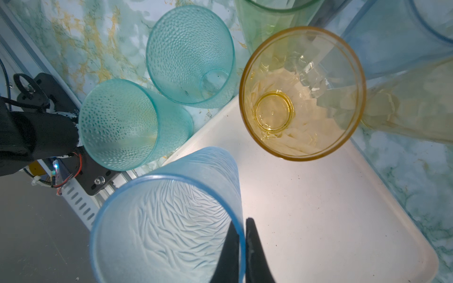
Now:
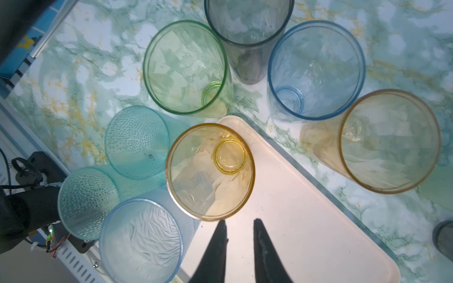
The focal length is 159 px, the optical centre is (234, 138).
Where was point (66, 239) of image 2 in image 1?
[74, 178]
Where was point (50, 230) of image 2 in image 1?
[55, 166]
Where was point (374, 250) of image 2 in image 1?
[414, 238]
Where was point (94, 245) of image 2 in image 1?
[104, 190]
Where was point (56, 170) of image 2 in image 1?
[66, 99]
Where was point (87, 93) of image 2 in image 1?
[109, 11]
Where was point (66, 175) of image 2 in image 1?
[76, 106]
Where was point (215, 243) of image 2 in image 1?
on the gripper
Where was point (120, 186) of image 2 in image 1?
[160, 111]
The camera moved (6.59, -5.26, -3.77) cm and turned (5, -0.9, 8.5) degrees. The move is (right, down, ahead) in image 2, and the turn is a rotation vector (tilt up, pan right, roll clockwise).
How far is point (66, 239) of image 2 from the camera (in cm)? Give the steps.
Match in image 1: (74, 178)
Lens distortion: small, but non-square pixels can throw off triangulation
Depth ~ 29.8 cm
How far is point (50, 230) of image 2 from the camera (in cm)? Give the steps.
Match in image 1: (55, 166)
Lens distortion: small, but non-square pixels can throw off triangulation
Depth ~ 30.0 cm
